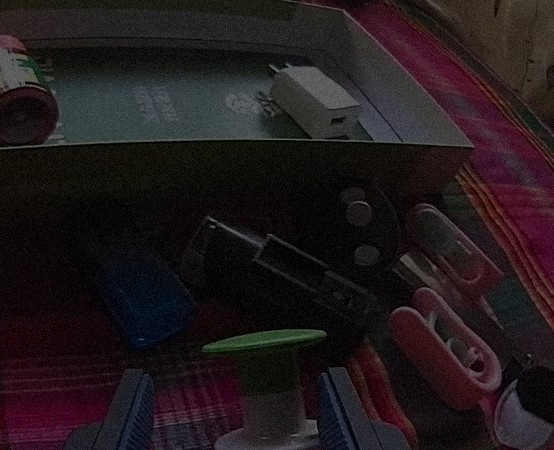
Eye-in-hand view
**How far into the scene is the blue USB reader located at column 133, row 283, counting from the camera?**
0.147 metres

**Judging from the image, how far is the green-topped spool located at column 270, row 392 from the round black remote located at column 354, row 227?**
0.085 metres

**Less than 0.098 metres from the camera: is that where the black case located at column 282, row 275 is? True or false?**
False

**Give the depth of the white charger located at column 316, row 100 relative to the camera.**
0.248 metres

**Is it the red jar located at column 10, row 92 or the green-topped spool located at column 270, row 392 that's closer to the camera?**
The green-topped spool

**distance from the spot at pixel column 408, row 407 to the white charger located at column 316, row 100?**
0.155 metres

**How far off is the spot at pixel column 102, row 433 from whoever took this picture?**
0.087 metres

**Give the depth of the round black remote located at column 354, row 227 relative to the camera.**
0.194 metres

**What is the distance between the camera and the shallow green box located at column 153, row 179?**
0.171 metres

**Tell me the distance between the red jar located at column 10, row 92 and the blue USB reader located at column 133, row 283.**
0.089 metres

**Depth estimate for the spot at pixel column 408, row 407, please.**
0.166 metres

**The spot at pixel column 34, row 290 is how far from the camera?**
0.148 metres

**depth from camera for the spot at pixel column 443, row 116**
0.260 metres

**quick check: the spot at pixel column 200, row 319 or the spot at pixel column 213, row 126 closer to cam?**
The spot at pixel column 200, row 319

